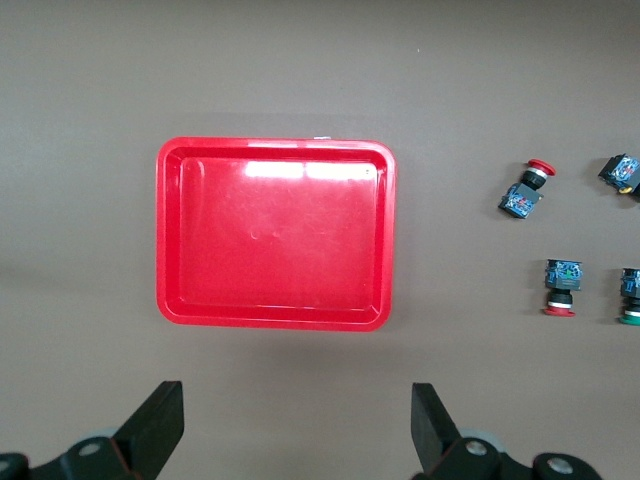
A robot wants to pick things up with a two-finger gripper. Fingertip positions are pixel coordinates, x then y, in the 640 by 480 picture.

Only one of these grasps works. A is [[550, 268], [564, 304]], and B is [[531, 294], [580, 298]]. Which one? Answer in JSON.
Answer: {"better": "B", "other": "too_narrow"}

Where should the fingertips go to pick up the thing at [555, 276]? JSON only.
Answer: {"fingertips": [[555, 317], [559, 255]]}

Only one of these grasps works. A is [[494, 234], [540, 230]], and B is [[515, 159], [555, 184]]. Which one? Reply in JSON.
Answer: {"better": "B", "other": "misses"}

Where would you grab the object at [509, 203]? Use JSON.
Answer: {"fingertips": [[506, 179], [542, 201]]}

